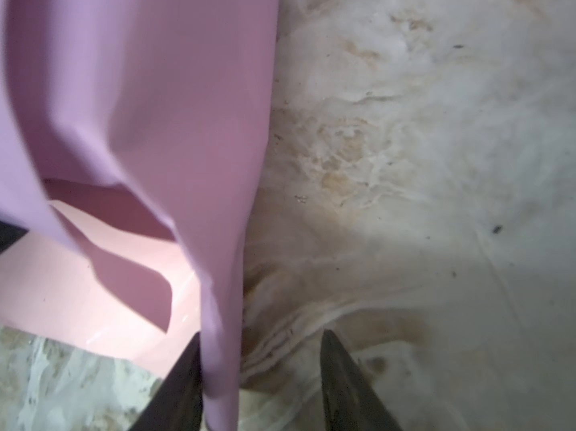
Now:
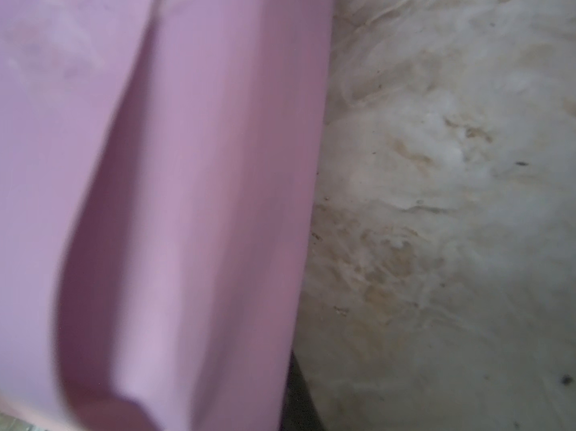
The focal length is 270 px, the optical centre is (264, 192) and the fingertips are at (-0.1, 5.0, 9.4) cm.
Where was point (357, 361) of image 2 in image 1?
[316, 240]
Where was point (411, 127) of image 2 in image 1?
[361, 27]
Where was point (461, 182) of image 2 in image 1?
[405, 70]
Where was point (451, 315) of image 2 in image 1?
[397, 188]
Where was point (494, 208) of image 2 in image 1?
[434, 89]
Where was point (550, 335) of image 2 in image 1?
[483, 193]
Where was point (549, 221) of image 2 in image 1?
[482, 95]
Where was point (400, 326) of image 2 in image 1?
[353, 204]
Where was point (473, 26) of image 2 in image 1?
out of view
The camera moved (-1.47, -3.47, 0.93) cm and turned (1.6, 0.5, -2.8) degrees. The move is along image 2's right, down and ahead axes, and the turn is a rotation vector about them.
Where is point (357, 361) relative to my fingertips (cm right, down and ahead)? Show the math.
Same point in image 1: (316, 240)
Lens distortion: small
Without the rotation = (316, 240) rotated by (-1.6, -0.5, 2.8) degrees = (311, 250)
Disparity in y = 250 - 361 = -111 px
Pixels from centre = 250 - 192 = 58 px
Depth = (focal length · move down - pixels from centre · move ahead) / disparity = (270 · (-3.47) - 58 · 0.93) / (-111) = (-936.9 - 53.94) / (-111) = -990.84 / (-111) = 8.9 cm
Right of the camera ≈ 3.1 cm
Down from the camera ≈ 5.3 cm
From the fingertips = (right, down, depth) - fingertips = (3.1, 5.3, 8.9) - (-0.1, 5.0, 9.4) = (3.2, 0.3, -0.5) cm
If I closed now, would that point be between the fingertips? maybe
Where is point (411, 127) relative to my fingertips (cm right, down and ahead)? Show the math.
Same point in image 1: (361, 27)
Lens distortion: small, but non-square pixels can throw off triangulation
Estimated depth ≈ 10.3 cm
Right of the camera ≈ 5.7 cm
Down from the camera ≈ -2.3 cm
From the fingertips = (right, down, depth) - fingertips = (5.7, -2.3, 10.3) - (-0.1, 5.0, 9.4) = (5.8, -7.3, 0.9) cm
If I closed now, would that point be between the fingertips? no
